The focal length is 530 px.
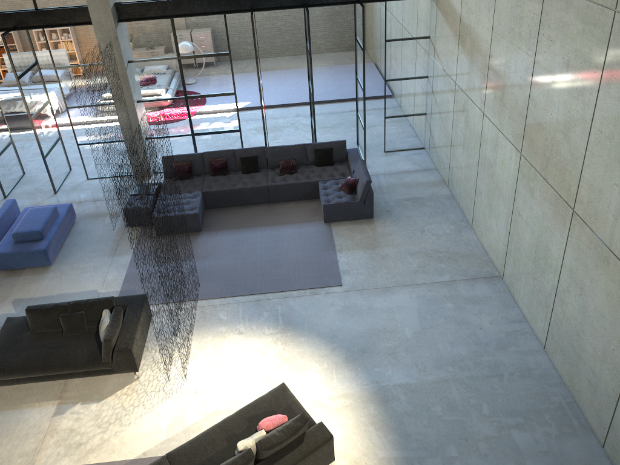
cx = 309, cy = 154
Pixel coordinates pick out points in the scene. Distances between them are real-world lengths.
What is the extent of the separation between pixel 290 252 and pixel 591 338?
4881 millimetres

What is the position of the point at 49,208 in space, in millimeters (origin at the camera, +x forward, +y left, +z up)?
(10003, 4908, -1011)

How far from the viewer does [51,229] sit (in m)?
9.72

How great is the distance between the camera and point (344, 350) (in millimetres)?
7393

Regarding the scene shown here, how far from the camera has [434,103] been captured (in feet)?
37.1

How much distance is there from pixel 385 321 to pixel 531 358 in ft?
6.55

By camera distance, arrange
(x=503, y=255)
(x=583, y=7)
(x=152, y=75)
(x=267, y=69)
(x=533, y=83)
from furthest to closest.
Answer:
(x=267, y=69) → (x=152, y=75) → (x=503, y=255) → (x=533, y=83) → (x=583, y=7)

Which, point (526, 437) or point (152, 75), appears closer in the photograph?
point (526, 437)

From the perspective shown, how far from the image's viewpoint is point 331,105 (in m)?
15.1

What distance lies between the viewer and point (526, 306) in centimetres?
763

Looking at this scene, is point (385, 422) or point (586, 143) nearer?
point (586, 143)

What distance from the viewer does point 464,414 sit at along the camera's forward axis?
6.43 metres

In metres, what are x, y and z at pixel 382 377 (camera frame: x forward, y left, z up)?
(6.96, -0.95, -2.92)

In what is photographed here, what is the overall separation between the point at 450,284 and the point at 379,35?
10.1 m

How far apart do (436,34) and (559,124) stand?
4955mm

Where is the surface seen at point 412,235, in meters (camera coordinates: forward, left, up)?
(9.58, -1.84, -1.46)

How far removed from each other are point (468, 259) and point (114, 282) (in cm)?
595

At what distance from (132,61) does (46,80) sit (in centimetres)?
666

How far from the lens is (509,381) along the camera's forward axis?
6.79m

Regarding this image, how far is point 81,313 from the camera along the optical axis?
7.35 metres

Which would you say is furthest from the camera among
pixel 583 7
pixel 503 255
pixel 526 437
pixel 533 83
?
pixel 503 255

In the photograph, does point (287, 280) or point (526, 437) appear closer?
point (526, 437)

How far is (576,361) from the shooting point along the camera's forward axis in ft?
20.9
